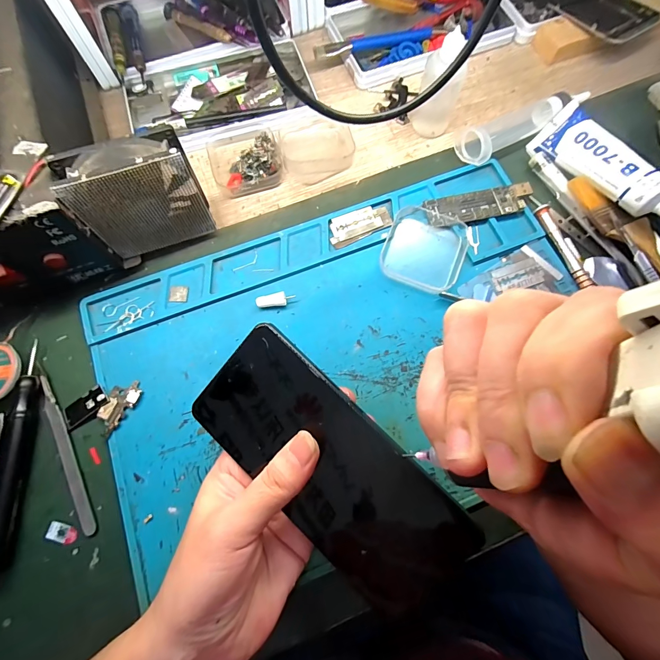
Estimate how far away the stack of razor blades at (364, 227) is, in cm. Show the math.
Edge pixels: (329, 240), (390, 214)
Actual size across the line of sight: about 5.6 cm
Apparent size = sqrt((390 - 329)^2 + (240 - 214)^2) = 66 px
Focal length: about 350 px
Depth = focal length * actual size / apparent size = 350 * 5.6 / 66 = 29.7 cm
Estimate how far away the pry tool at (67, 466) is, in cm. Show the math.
Edge pixels: (41, 374), (92, 535)
Actual size across the line of sight: about 11.9 cm
Apparent size = sqrt((92 - 41)^2 + (535 - 374)^2) = 169 px
Depth = focal length * actual size / apparent size = 350 * 11.9 / 169 = 24.6 cm
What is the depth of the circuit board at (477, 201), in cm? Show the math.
Edge pixels: (426, 212), (532, 193)
Actual size across the line of sight: about 9.3 cm
Apparent size = sqrt((532 - 426)^2 + (212 - 193)^2) = 108 px
Depth = focal length * actual size / apparent size = 350 * 9.3 / 108 = 30.1 cm
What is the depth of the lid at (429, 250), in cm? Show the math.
Edge pixels: (387, 235), (463, 265)
Actual size across the line of sight: about 6.8 cm
Apparent size = sqrt((463 - 387)^2 + (265 - 235)^2) = 82 px
Depth = focal length * actual size / apparent size = 350 * 6.8 / 82 = 29.0 cm
